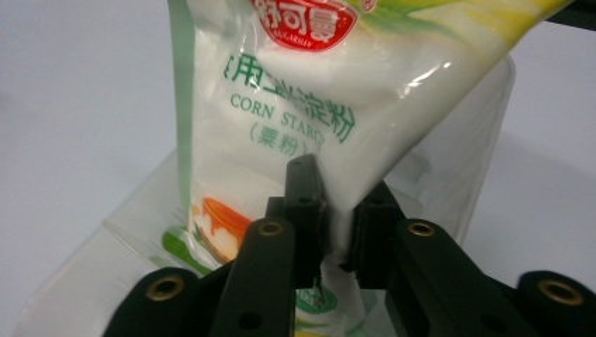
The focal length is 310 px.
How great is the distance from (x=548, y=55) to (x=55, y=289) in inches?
17.22

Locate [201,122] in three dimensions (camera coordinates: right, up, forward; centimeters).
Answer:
(-3.5, 1.7, 11.3)

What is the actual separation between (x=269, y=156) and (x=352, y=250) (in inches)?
1.49

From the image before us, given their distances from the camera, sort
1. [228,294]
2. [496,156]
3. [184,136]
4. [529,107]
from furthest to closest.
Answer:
1. [529,107]
2. [496,156]
3. [184,136]
4. [228,294]

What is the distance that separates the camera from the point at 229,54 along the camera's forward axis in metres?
0.097

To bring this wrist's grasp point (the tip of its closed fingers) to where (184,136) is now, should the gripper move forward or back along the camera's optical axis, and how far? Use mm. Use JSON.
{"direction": "forward", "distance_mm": 30}

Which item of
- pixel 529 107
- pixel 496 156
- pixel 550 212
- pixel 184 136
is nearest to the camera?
pixel 184 136

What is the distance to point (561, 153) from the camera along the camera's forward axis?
0.739 feet

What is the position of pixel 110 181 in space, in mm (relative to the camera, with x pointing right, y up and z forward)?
(-145, -11, 235)

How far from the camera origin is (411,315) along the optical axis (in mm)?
65

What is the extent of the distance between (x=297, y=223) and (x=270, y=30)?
54 millimetres

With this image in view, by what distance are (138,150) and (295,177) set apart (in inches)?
8.27

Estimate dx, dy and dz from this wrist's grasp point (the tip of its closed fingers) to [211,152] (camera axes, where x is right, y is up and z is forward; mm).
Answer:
(-41, 12, 2)

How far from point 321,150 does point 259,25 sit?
4.0 cm

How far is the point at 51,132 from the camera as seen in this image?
268 mm

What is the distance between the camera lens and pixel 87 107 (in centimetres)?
28.2

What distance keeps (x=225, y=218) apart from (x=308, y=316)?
5.0cm

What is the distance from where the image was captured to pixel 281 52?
8.4 centimetres

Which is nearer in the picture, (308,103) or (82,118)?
(308,103)

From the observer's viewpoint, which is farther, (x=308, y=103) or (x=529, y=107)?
(x=529, y=107)

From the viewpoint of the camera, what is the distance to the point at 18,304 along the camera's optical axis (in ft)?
0.623

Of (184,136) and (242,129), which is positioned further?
(184,136)

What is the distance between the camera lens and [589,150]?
0.225 meters

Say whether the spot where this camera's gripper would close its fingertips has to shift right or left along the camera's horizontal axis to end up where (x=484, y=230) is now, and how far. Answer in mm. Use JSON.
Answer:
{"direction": "right", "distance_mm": 113}

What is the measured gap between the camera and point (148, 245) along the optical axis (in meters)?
0.205

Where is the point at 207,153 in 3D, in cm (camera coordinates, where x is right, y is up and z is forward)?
(-3.4, 0.6, 11.7)

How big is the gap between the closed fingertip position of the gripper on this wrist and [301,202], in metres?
0.036
